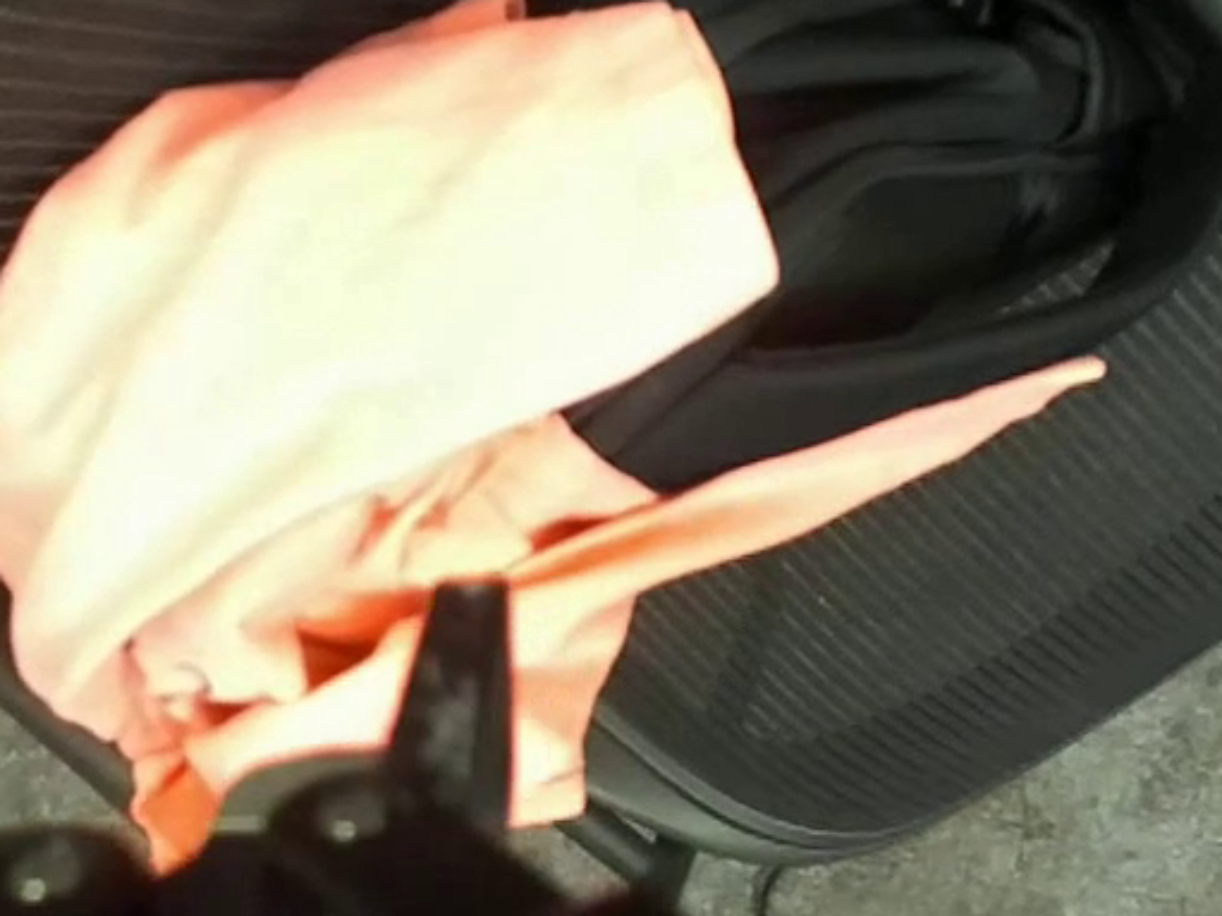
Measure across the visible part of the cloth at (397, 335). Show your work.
Actual size ~ 17.3 cm
Endpoints: (192, 89), (628, 613)
Size in the image = sqrt((628 - 192)**2 + (613 - 89)**2) = 682 px
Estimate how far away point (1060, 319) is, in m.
0.517
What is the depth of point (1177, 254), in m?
0.579
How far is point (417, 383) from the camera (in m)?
0.366
